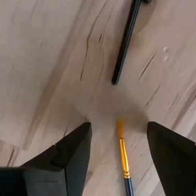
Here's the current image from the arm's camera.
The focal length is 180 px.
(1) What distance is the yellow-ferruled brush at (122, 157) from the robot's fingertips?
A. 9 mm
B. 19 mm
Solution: B.
